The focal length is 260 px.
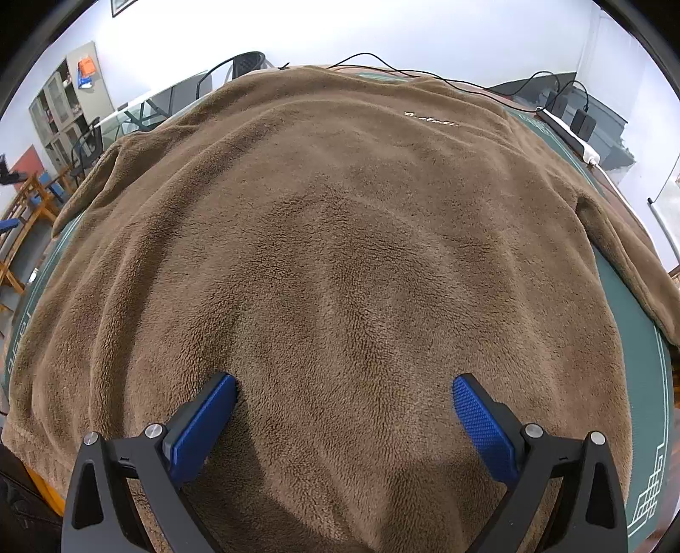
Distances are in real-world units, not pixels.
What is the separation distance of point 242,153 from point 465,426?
24.4 cm

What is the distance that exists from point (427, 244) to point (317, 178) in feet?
0.287

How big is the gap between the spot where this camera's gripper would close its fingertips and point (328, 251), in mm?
61

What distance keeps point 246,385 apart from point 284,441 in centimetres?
2.9

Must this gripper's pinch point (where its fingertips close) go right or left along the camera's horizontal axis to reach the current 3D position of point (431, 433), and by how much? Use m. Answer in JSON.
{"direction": "right", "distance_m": 0.034}

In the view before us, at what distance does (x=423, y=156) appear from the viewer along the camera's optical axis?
0.185m

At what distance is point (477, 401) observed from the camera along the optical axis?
8.2 centimetres

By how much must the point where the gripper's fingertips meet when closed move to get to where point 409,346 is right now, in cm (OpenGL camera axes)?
(2.7, 1.5, 1.9)

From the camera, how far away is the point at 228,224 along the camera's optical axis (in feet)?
0.482

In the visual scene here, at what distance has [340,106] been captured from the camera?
0.796 feet

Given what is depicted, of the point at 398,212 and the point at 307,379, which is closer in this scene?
the point at 307,379

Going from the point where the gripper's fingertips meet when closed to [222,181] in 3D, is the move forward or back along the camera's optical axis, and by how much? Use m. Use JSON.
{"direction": "forward", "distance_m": 0.042}

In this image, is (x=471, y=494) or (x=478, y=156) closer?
(x=471, y=494)

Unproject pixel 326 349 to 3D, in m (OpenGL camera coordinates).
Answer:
(-0.008, -0.022, -0.109)

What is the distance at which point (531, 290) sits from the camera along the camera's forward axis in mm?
124

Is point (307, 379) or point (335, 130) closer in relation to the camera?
point (307, 379)

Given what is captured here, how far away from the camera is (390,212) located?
0.149 metres

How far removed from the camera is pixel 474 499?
7.6cm

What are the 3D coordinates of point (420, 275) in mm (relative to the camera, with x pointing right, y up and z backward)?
(38, 11, -126)

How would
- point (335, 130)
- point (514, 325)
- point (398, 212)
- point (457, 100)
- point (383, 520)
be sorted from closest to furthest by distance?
1. point (383, 520)
2. point (514, 325)
3. point (398, 212)
4. point (335, 130)
5. point (457, 100)

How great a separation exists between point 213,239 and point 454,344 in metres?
0.144

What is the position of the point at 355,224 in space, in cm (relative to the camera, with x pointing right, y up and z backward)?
(0.6, 4.1, -14.2)

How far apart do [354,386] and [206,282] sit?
0.091m

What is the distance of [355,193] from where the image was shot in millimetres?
158

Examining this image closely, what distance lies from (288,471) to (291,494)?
1.0 cm

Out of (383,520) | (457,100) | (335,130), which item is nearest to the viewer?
(383,520)

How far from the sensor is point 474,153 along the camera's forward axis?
190mm
